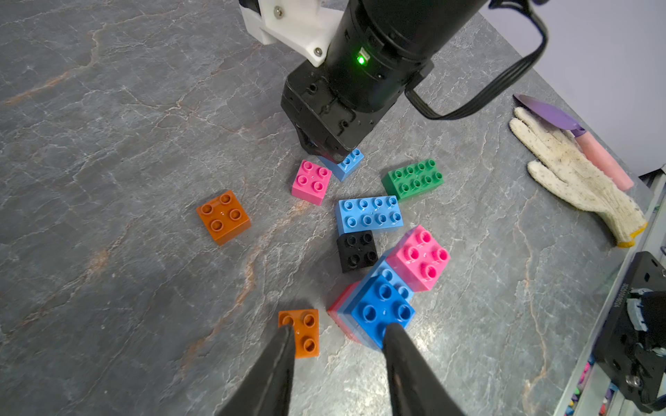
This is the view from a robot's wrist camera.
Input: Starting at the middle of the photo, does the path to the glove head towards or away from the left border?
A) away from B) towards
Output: A) away from
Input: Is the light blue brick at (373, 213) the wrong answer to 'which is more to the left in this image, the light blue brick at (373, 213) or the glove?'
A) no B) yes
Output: A) no
